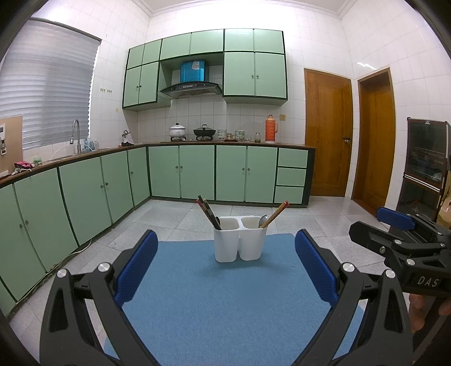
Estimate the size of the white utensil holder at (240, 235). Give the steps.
Physical size ≈ 13.9 cm
Opposite edges: (214, 239), (264, 238)
Apparent size = √((264 − 214)² + (239 − 238)²) = 50 px
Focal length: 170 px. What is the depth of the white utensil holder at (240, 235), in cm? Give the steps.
Distance from the camera = focal length × physical size ÷ apparent size = 170 × 13.9 ÷ 50 = 47.3 cm
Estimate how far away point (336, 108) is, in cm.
210.2
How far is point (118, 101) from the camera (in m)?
1.933
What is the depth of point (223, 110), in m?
2.341
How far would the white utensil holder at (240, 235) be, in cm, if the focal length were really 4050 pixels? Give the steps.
Distance from the camera = focal length × physical size ÷ apparent size = 4050 × 13.9 ÷ 50 = 1125.9 cm
